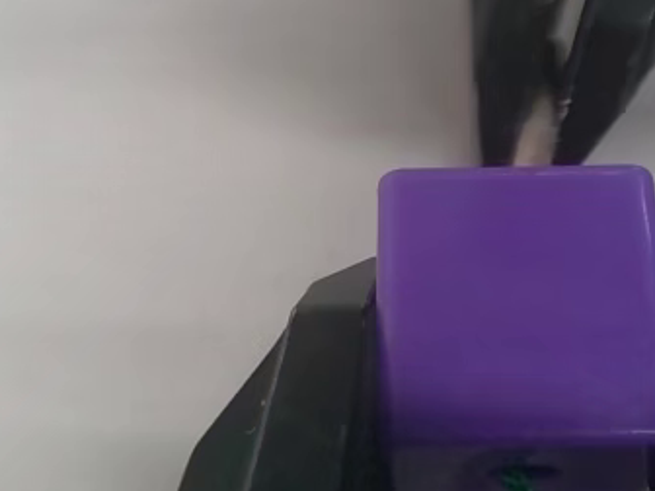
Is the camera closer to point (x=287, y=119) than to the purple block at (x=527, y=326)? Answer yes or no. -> No.
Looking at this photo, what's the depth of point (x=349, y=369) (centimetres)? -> Roughly 7.0 cm.
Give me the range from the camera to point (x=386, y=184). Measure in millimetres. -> Somewhere near 84 mm.
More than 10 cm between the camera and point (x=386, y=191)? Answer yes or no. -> No.
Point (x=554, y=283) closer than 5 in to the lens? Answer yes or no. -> Yes.
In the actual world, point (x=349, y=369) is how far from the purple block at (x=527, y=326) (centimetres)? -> Roughly 1.7 cm.
